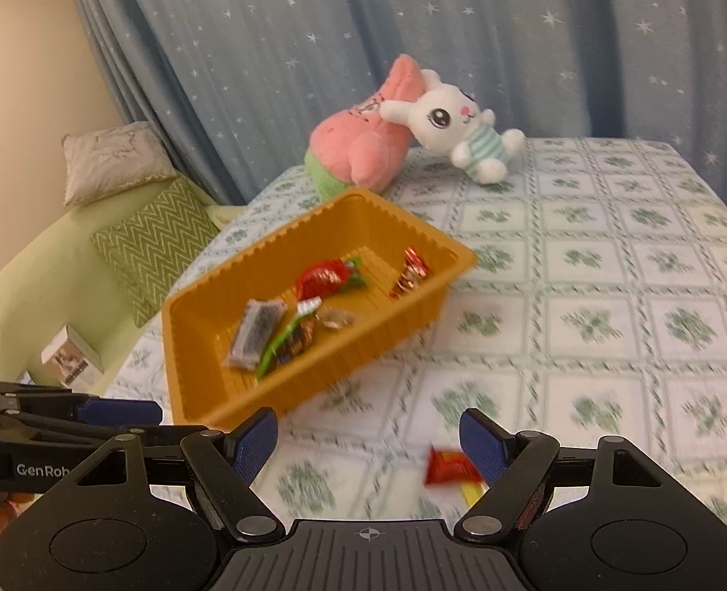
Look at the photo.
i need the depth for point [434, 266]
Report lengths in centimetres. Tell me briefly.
The distance from the camera to point [434, 266] is 34.2 cm.
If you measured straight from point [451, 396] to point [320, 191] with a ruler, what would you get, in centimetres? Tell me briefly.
The real-world distance between point [451, 396] and point [320, 191] is approximately 36.5 cm.
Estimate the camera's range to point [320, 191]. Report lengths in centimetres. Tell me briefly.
Seen from the camera, point [320, 191] lies at a depth of 53.7 cm.
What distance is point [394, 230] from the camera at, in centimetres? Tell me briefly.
Along the camera's viewing axis, point [394, 230] is 38.9 cm out.
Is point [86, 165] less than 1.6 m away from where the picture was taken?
Yes
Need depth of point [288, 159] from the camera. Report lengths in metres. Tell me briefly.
Point [288, 159] appears at a camera distance of 1.131 m.
